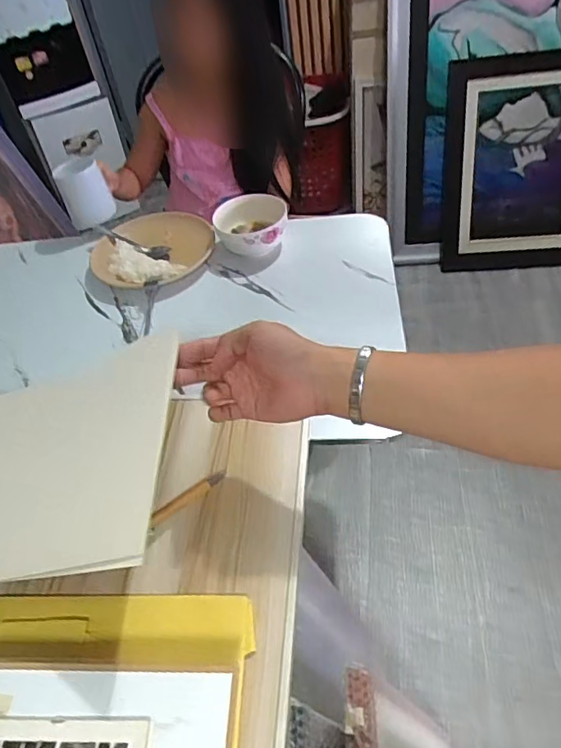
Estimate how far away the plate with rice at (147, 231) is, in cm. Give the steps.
Opposite edges: (89, 259), (215, 241)
True size ≈ 22.2 cm
Apparent size = √((215 − 89)² + (259 − 241)²) = 127 px
Focal length ≈ 540 px
Depth = focal length × true size ÷ apparent size = 540 × 22.2 ÷ 127 = 94.4 cm
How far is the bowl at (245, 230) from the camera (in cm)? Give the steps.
Opposite edges: (212, 222), (286, 222)
True size ≈ 12.8 cm
Apparent size = 286 − 212 = 74 px
Depth = focal length × true size ÷ apparent size = 540 × 12.8 ÷ 74 = 93.4 cm
